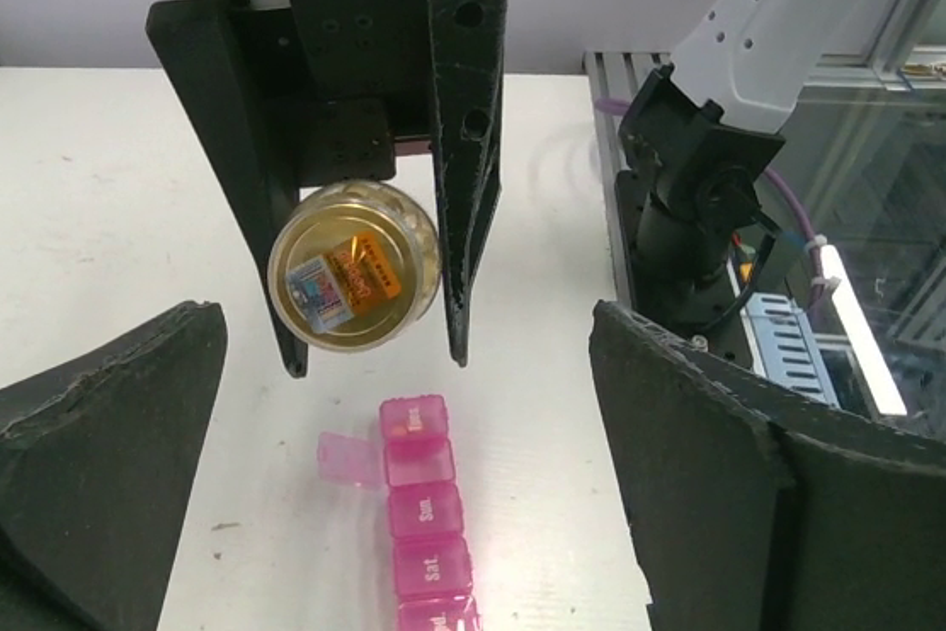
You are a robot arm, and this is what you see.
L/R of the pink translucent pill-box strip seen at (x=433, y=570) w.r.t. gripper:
right
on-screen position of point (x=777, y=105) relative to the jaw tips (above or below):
above
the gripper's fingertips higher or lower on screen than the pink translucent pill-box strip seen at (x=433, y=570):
higher
